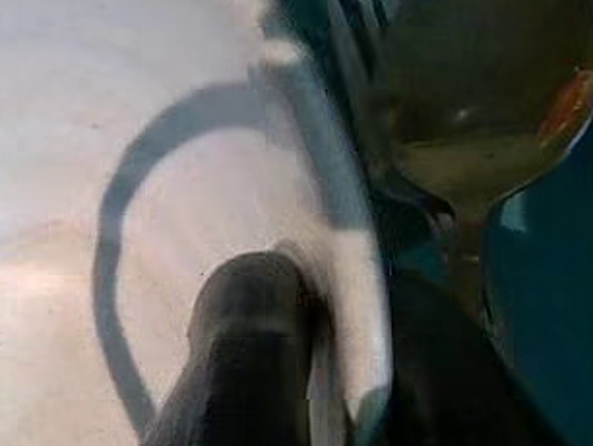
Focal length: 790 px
Q1. Give me the difference in range between the spot at pixel (0, 346) and the spot at pixel (378, 396), the first being farther. Answer in cm.
A1. 6.9 centimeters

Q2. distance from camera to the spot at pixel (33, 156), in cm?
A2. 14.0 centimeters

Q3. What is the depth value of the spot at pixel (159, 2), in cm?
A3. 10.6 centimeters

